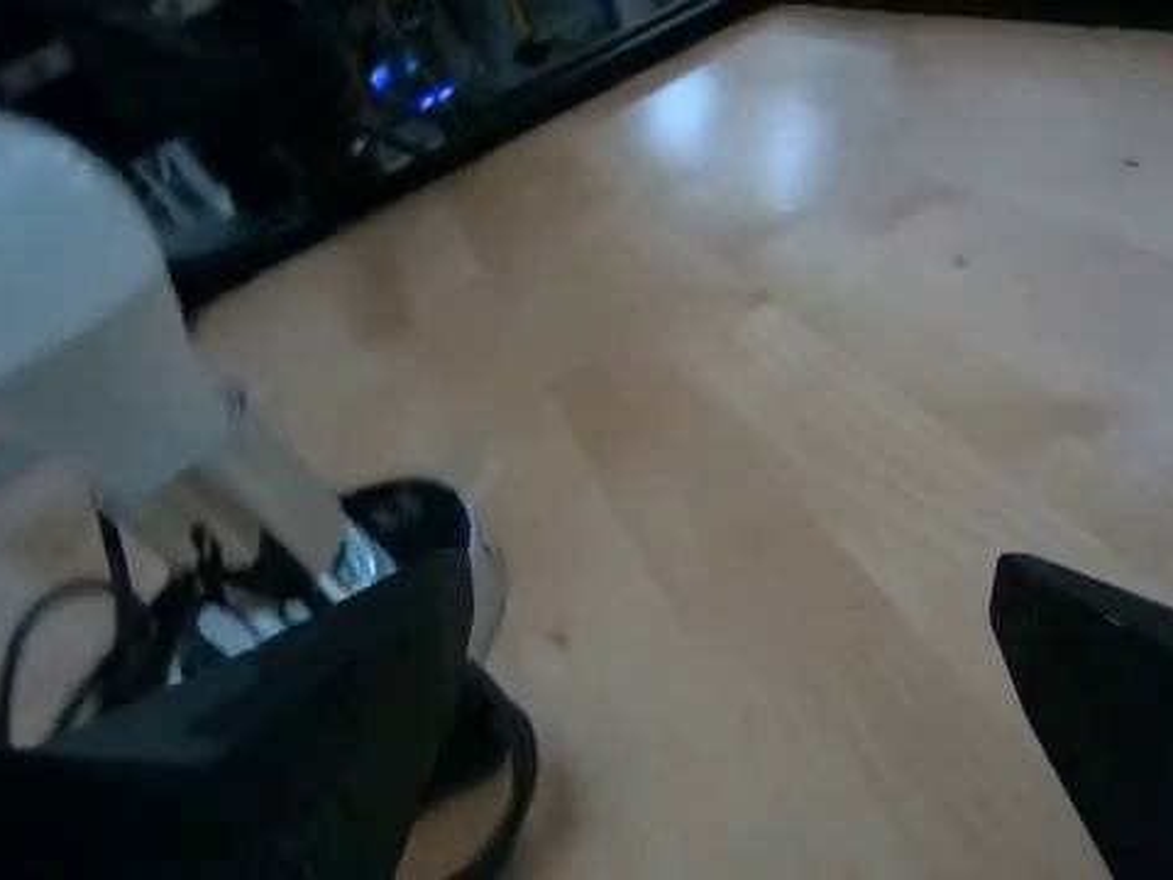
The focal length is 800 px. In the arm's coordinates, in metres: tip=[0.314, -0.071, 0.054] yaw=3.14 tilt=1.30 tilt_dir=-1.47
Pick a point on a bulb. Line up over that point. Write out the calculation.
Bulb: at (15, 270)
Spot straight below the gripper: (835, 800)
Error right in the image ≈ -0.114 m
Error up in the image ≈ 0.060 m
Image right, in the arm's axes = (cos(yaw), sin(yaw)) = (cos(3.14), sin(3.14)) = (-1.000, 0.002)
Image up, in the arm's axes = (-sin(yaw), cos(yaw)) = (-0.002, -1.000)
Move = error right · image right + error up · image up = -0.114 · (-1.000, 0.002) + 0.060 · (-0.002, -1.000) = (0.114, -0.060) m
Goal = tip + move = (0.314, -0.071) + (0.114, -0.060) = (0.428, -0.131) m
Distance to move = √(0.114² + (-0.060)²) = 0.129 m
Already lined up (within 0.02 m)? 0.129 ≥ 0.02, so no
